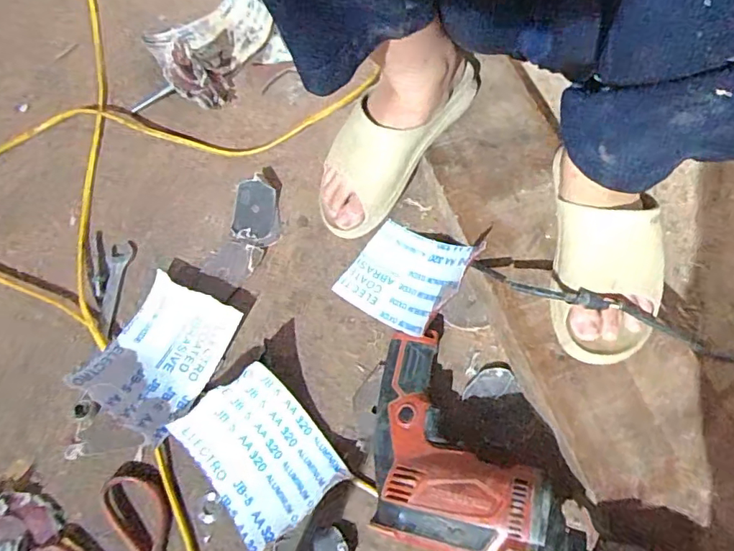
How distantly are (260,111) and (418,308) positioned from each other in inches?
12.69

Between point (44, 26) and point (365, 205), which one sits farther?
point (44, 26)

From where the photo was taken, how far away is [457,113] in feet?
1.767

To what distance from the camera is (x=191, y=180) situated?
59.5 cm

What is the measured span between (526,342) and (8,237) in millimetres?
570

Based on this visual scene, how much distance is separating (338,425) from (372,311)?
0.385ft

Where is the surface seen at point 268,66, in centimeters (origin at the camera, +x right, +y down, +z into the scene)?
(-12.6, -26.9, 64.9)

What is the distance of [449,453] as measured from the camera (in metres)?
0.434

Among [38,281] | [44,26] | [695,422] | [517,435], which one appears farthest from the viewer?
[44,26]

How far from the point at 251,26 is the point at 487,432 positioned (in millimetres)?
582

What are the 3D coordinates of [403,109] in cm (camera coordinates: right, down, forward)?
(3.5, -15.7, 47.8)

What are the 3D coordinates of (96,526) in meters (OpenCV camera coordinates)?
(-0.247, 0.229, 0.469)

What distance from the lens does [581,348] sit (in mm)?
441

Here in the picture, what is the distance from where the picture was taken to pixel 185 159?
604 millimetres

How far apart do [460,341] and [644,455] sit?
190 millimetres

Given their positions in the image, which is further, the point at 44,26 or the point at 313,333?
the point at 44,26

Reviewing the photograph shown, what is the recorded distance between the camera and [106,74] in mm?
657

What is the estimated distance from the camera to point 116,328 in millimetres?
529

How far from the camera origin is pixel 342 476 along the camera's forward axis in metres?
0.459

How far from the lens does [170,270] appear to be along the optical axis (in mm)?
551

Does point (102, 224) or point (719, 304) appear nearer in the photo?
point (719, 304)

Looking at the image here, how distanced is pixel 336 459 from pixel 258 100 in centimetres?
43.4

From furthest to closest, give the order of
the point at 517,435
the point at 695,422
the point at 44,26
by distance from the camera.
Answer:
the point at 44,26 → the point at 517,435 → the point at 695,422
